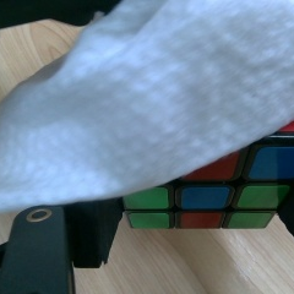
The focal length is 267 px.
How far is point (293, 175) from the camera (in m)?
0.075
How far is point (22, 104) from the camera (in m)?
0.080
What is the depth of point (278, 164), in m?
0.071
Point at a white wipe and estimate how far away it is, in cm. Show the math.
Position in the image: (163, 104)
Endpoints: (107, 16), (180, 175)
Apparent span = √((180 - 107)² + (175 - 16)²) = 175 px
Physical span ≈ 4.6 cm
Distance = focal length × physical span / apparent span = 267 × 4.6 / 175 = 7.0 cm
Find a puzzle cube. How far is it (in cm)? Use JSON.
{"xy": [224, 186], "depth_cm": 7.9}
